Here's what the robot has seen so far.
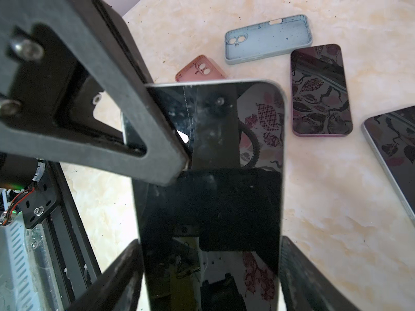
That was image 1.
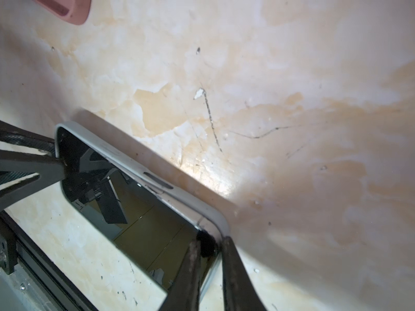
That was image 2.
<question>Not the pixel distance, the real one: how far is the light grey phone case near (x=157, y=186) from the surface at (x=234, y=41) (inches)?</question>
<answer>3 inches</answer>
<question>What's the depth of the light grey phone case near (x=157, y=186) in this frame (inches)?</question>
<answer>4 inches</answer>
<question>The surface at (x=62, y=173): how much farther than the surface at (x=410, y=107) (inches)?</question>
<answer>3 inches</answer>
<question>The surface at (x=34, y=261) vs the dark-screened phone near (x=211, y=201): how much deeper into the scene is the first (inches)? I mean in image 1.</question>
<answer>8 inches</answer>
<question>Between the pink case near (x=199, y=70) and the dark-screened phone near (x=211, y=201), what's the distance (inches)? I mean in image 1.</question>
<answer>12 inches</answer>
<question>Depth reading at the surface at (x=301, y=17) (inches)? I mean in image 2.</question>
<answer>3 inches</answer>
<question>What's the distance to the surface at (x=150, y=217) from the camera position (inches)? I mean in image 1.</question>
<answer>3 inches</answer>
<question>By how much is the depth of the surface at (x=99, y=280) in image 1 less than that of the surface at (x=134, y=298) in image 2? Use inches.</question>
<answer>4 inches</answer>
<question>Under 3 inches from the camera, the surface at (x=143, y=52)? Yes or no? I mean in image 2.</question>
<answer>No</answer>
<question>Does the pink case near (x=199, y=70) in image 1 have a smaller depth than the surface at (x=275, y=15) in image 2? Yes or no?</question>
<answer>No</answer>
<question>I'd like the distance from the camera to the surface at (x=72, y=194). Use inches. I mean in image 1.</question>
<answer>13 inches</answer>
